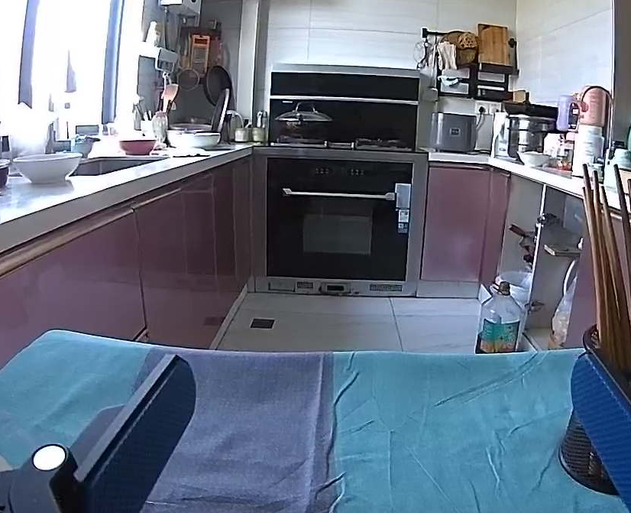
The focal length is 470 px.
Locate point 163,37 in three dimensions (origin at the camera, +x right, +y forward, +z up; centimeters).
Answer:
(-84.1, 222.0, 113.5)

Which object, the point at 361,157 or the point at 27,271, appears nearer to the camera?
the point at 27,271

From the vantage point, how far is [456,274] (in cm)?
248.0

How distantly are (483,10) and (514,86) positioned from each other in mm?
535

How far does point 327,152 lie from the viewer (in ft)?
7.655

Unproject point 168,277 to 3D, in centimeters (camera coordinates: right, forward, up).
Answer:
(-42.1, 130.0, -6.2)

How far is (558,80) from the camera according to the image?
2.024 m

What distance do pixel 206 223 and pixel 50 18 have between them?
3.505ft

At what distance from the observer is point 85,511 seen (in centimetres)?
6.8

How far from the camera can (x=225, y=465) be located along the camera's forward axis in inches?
11.24

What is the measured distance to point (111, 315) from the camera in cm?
92.6

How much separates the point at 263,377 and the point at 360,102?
2480 millimetres

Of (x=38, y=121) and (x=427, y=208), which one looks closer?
(x=38, y=121)

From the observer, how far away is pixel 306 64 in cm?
265.7

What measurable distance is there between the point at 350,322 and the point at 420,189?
760mm

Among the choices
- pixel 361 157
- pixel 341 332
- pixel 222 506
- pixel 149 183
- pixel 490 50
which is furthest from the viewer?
pixel 490 50

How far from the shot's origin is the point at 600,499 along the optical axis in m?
0.231

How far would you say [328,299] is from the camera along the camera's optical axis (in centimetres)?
250.5

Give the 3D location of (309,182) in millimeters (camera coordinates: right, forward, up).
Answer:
(-36, 2381, 376)

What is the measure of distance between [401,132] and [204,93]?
3.928 feet

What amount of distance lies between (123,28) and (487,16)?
2.172 m

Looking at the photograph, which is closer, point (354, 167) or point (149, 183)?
point (149, 183)

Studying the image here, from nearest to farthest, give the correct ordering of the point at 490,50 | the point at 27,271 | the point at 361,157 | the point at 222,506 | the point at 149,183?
the point at 222,506
the point at 27,271
the point at 149,183
the point at 361,157
the point at 490,50
